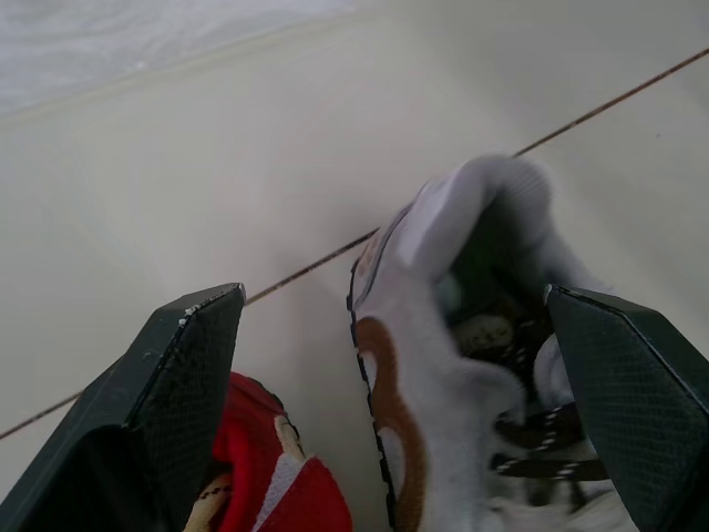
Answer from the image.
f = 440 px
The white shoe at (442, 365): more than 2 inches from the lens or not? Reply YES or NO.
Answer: YES
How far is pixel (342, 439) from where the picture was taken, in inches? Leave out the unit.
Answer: 5.6
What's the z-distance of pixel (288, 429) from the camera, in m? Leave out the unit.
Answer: 0.127
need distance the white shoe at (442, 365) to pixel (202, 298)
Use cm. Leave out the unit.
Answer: 5.6
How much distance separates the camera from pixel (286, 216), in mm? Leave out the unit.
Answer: 169
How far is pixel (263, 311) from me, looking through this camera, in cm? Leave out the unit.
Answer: 15.7
